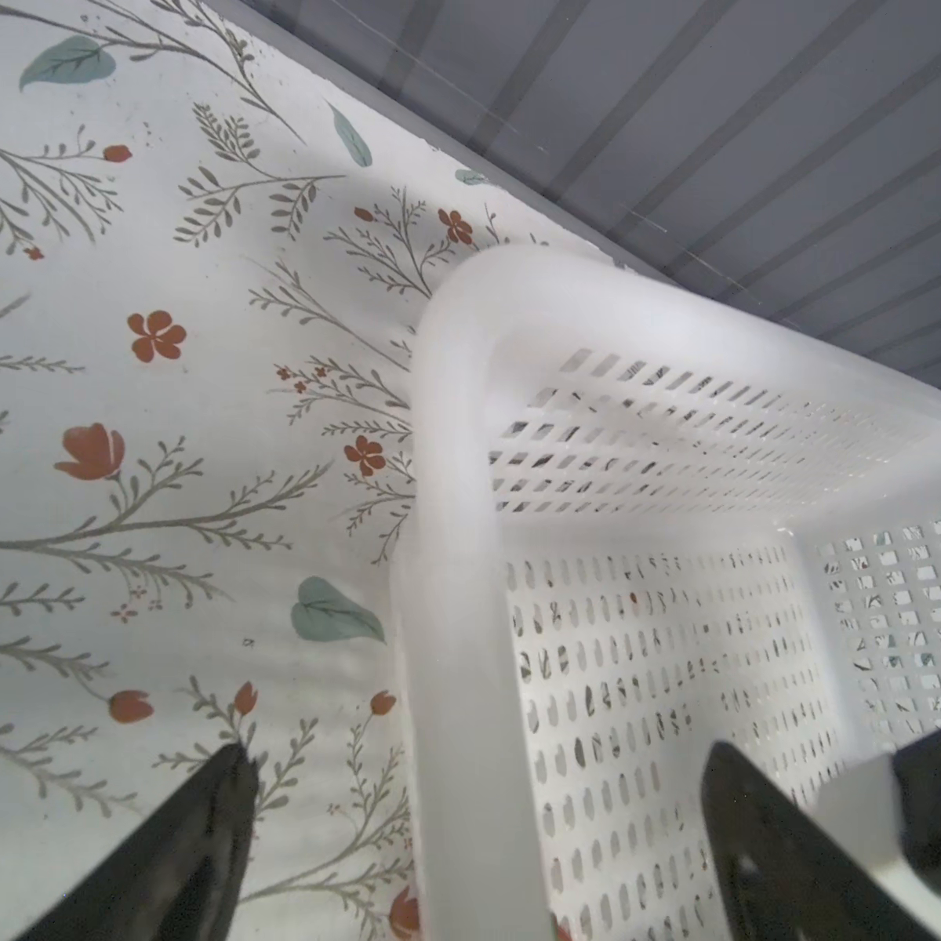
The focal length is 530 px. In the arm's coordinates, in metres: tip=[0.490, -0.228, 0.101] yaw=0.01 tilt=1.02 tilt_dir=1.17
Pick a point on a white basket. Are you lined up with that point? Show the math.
White basket: pixel (750, 557)
Going straight down, the gripper lands at: (326, 755)
Offset right in the image ≈ 0.237 m
Offset up in the image ≈ 0.091 m
Image right, in the arm's axes = (cos(yaw), sin(yaw)) = (cos(0.01), sin(0.01)) = (1.000, 0.010)
Image up, in the arm's axes = (-sin(yaw), cos(yaw)) = (-0.010, 1.000)
Move = offset right × image right + offset up × image up = 0.237 × (1.000, 0.010) + 0.091 × (-0.010, 1.000) = (0.236, 0.093) m
Goal = tip + move = (0.490, -0.228) + (0.236, 0.093) = (0.726, -0.135) m
Distance to move = √(0.236² + 0.093²) = 0.254 m
Lined up (within 0.02 m)? 0.254 ≥ 0.02, so no
